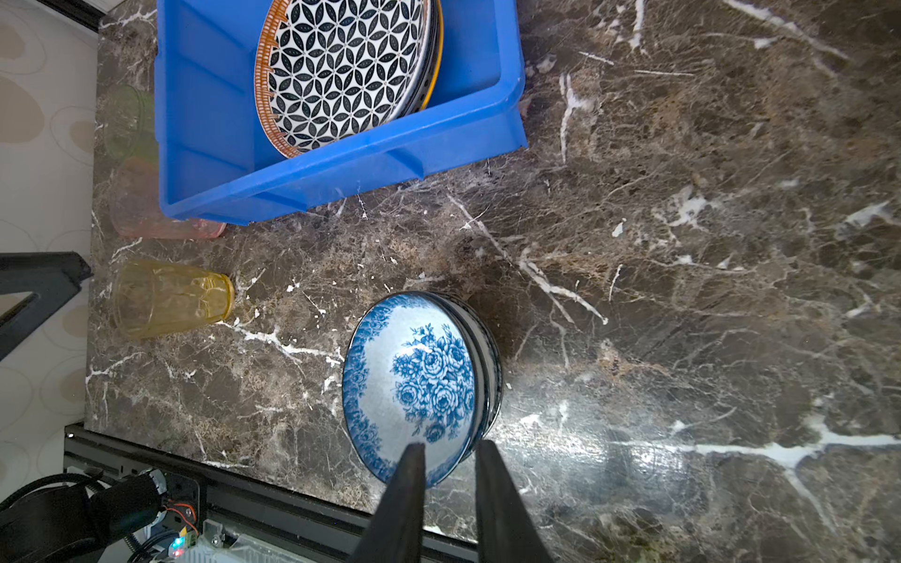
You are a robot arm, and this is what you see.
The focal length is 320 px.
Input: When adding a border on one side to centre the yellow cup, which side gets the border, right or left?
[A] right
[B] left
Output: B
Input: If the gripper must move away from the yellow cup, should it shift right or left in this view?
[A] left
[B] right
Output: B
